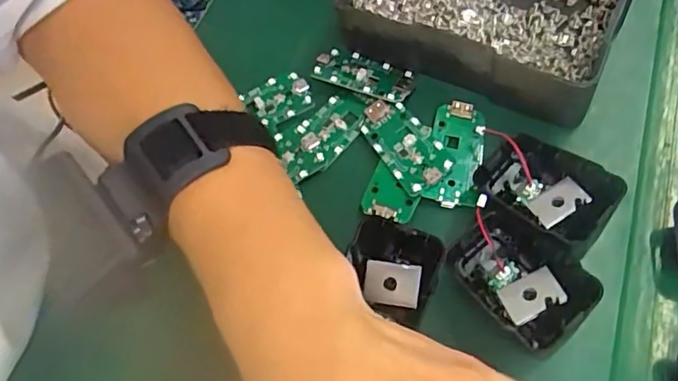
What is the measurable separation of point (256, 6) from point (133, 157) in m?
0.27

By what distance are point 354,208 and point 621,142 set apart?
15.6 cm

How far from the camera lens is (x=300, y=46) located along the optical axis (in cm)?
49.3

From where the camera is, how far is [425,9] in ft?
1.08

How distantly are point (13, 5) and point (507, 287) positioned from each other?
9.97 inches

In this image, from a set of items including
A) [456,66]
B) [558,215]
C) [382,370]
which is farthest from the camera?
[456,66]

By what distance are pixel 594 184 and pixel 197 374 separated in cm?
21.3

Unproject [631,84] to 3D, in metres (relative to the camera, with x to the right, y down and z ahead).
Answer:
(0.179, -0.065, 0.322)

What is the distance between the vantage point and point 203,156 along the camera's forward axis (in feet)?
0.81

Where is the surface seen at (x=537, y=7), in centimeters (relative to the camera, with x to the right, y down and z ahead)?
(12.7, -11.7, 34.1)

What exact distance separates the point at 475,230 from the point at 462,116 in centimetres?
7.7

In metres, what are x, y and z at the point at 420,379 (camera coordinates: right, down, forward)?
(0.030, 0.066, 0.204)

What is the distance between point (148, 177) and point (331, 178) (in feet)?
0.36

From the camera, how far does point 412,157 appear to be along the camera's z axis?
31.5 cm

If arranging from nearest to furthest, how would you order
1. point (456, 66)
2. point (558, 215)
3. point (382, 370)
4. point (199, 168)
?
point (382, 370) → point (199, 168) → point (558, 215) → point (456, 66)

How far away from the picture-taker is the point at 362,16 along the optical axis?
0.32 m

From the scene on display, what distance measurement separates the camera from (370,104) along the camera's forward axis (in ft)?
1.11

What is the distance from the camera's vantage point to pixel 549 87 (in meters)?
0.29

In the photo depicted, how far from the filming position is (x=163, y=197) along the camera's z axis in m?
0.25

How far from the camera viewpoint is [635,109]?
31.2 centimetres

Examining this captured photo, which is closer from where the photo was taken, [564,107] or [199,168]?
[199,168]

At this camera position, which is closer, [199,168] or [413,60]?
[199,168]

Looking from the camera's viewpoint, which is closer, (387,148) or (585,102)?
(585,102)
